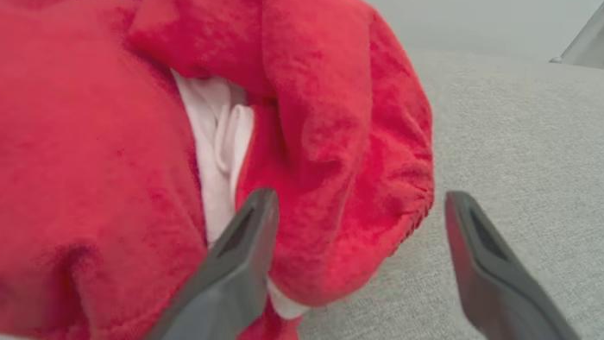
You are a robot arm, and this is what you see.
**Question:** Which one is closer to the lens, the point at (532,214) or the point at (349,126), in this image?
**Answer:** the point at (349,126)

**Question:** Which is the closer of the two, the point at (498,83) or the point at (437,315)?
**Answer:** the point at (437,315)

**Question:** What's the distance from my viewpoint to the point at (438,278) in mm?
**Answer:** 203 mm

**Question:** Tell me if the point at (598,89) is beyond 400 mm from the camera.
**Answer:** yes

